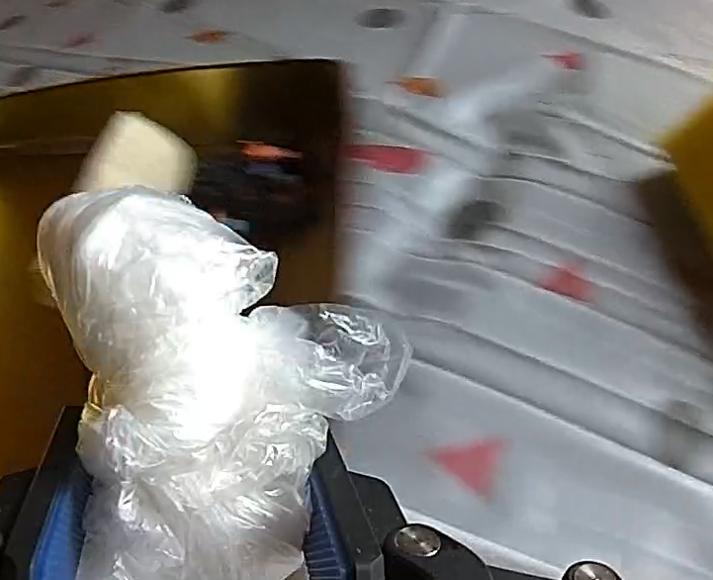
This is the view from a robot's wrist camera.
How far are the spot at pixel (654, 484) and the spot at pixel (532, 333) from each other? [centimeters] 8.2
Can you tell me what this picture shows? A crumpled piece of clear plastic is held in my gripper above a patterned cloth, with a yellowish-brown container behind it.
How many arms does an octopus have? Eight arms.
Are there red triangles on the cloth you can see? Yes, there are.
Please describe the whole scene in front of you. My dark gripper with blue inner pads is holding crumpled clear plastic that shines brightly in the light. Behind it is a yellowish-brown container with a cream item and a dark item inside, both blurry. The surface around it is covered by a wrinkled, pale grey cloth with red, orange and grey shapes, and part of another yellow and brown object shows at the right edge.
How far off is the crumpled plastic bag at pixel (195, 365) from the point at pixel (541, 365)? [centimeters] 17.4
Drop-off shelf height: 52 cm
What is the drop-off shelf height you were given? 52 cm
